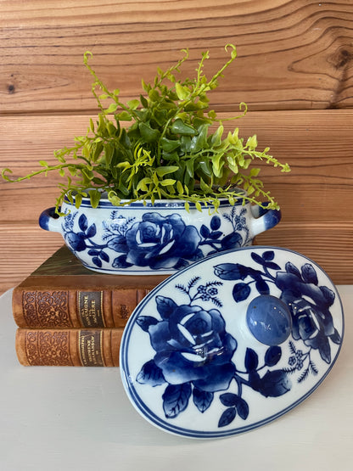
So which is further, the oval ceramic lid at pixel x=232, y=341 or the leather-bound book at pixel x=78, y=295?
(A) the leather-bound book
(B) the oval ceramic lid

(A)

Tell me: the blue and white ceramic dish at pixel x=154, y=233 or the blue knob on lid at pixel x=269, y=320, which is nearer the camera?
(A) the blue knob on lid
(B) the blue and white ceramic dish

(A)

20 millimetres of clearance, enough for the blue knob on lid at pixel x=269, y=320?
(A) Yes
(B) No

(B)

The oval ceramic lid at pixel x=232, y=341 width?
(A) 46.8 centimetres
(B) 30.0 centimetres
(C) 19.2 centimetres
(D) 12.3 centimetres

(C)

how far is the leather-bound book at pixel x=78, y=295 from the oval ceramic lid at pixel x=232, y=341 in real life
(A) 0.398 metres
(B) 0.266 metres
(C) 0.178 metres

(C)

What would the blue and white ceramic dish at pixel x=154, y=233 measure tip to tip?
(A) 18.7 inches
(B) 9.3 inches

(B)

